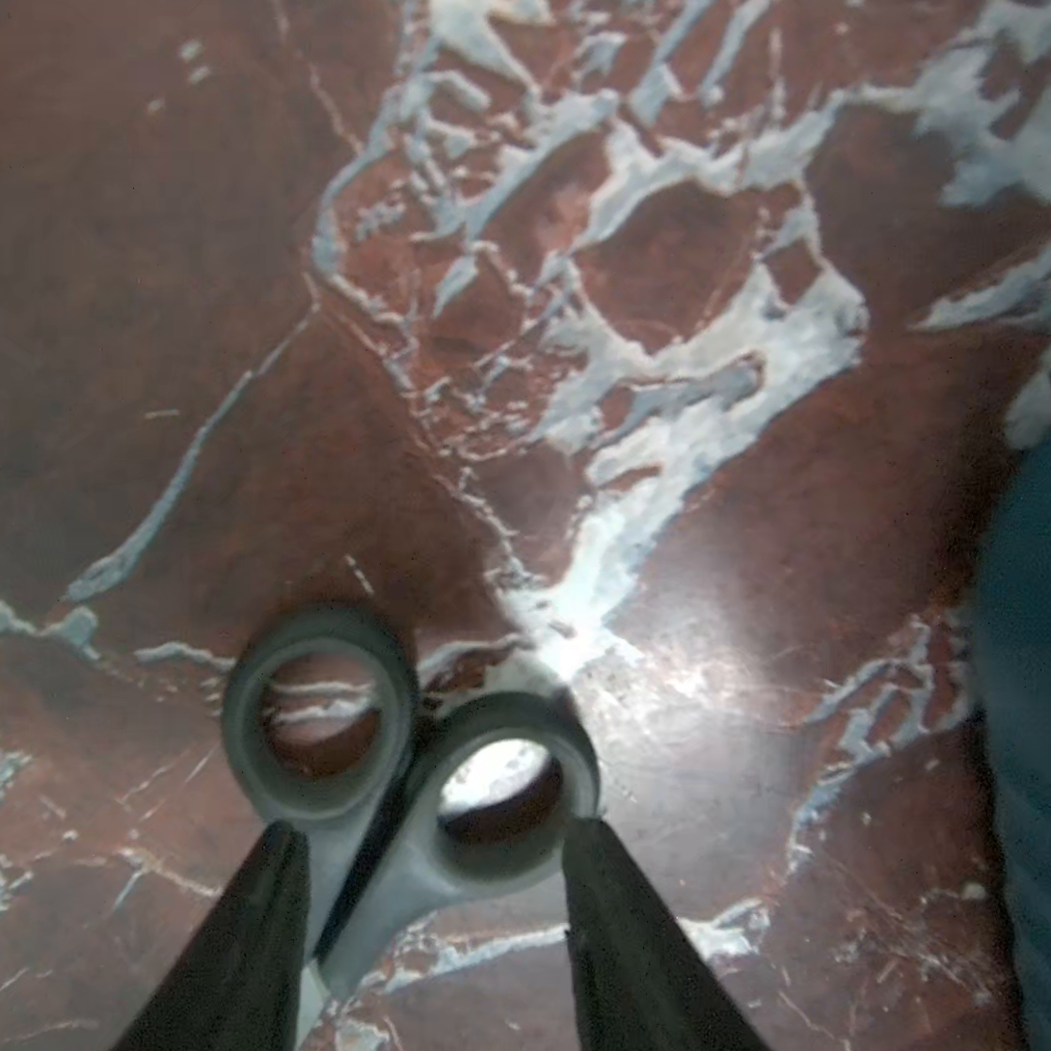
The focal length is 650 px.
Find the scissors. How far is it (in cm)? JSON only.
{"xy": [388, 866], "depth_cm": 11.2}
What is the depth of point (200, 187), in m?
0.092
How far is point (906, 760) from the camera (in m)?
0.118
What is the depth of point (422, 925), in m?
0.123
